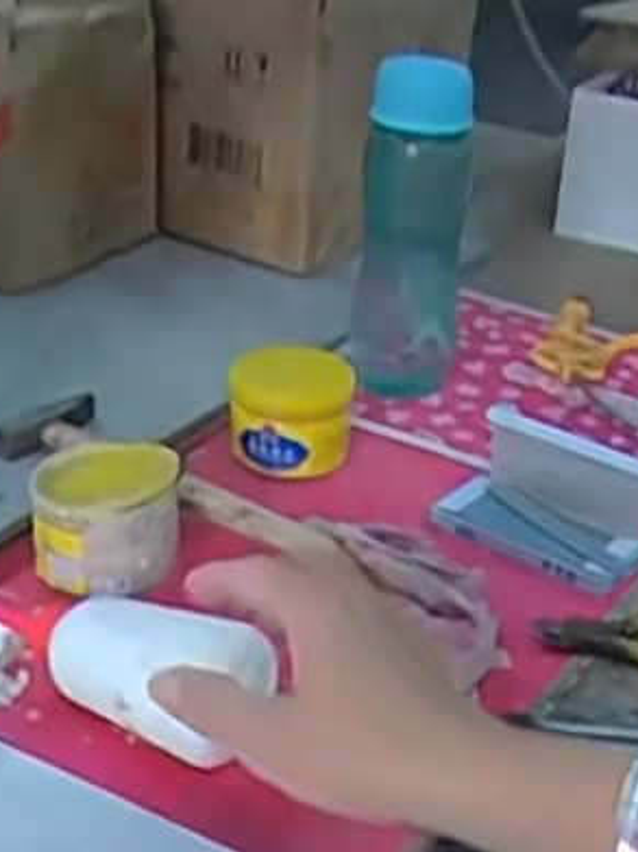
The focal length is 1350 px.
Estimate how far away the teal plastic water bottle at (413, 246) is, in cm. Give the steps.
Edge pixels: (428, 54), (398, 397)
Real size ≈ 26.2 cm
Size in pixels = √((428 - 398)² + (397 - 54)²) = 344 px
Depth = focal length · real size / size in pixels = 1350 · 26.2 / 344 = 102.8 cm
